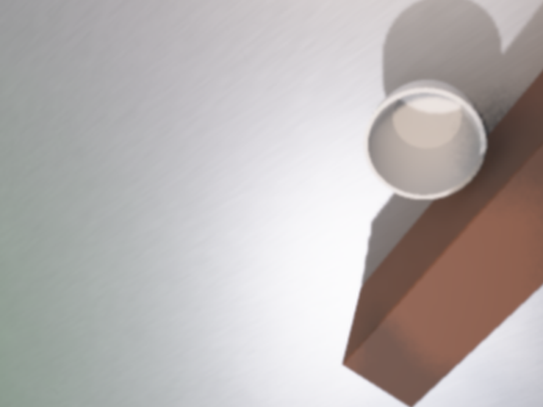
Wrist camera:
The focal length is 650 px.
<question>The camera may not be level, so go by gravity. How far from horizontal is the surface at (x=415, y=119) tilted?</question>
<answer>0 deg.</answer>
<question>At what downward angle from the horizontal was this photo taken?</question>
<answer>59 deg.</answer>
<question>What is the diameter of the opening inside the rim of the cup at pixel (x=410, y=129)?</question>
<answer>0.053 metres.</answer>
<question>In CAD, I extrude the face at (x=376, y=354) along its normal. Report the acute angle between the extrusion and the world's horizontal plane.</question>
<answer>90 deg.</answer>
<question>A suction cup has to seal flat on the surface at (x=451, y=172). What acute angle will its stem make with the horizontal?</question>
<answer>9 deg.</answer>
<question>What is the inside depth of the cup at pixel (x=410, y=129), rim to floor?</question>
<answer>0.042 metres.</answer>
